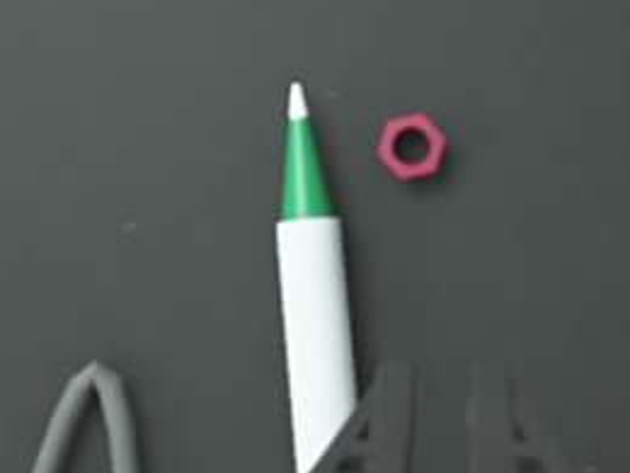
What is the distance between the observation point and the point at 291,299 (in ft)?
0.628

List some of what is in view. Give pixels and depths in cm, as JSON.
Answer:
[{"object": "nut", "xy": [396, 132], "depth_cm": 19.5}, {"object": "marker", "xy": [313, 297], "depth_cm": 18.9}]

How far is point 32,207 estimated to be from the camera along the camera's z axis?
210 millimetres

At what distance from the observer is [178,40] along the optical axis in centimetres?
20.7

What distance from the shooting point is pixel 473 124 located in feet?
0.655
